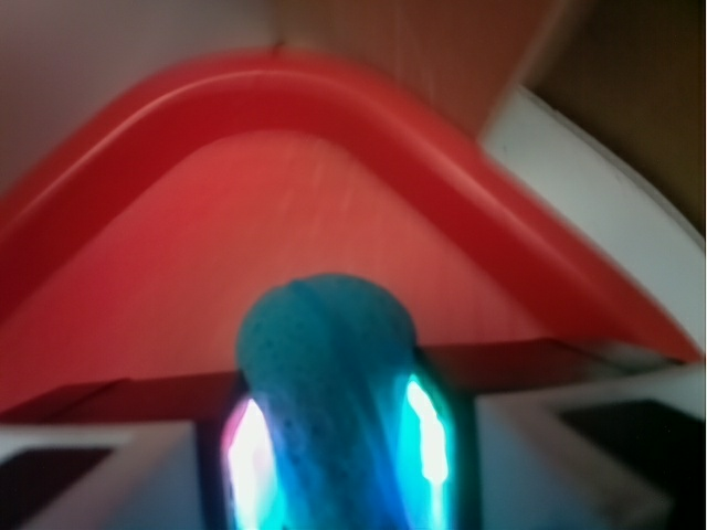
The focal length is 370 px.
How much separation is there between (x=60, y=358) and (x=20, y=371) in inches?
0.56

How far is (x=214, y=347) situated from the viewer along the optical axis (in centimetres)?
9.8

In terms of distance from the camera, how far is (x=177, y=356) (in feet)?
0.32

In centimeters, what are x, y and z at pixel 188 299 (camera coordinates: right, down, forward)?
(-4.2, 0.8, 10.2)

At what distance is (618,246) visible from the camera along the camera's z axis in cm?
10.6

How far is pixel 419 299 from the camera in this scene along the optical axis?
9.9 centimetres

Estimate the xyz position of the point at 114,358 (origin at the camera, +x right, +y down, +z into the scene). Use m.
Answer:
(-0.062, 0.025, 0.099)

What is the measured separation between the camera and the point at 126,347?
10.0 cm

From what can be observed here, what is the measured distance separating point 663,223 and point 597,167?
0.089 feet

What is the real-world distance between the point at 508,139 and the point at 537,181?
1.7cm

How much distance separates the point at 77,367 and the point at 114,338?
1.3cm

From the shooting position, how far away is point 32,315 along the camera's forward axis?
10.3 cm

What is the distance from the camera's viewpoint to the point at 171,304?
102mm

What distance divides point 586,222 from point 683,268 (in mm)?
34

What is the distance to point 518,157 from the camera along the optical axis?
0.378ft

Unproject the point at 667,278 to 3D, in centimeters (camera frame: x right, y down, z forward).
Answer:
(10.1, 0.3, 10.2)

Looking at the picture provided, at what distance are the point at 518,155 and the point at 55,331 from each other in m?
0.15

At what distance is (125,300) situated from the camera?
4.06 inches
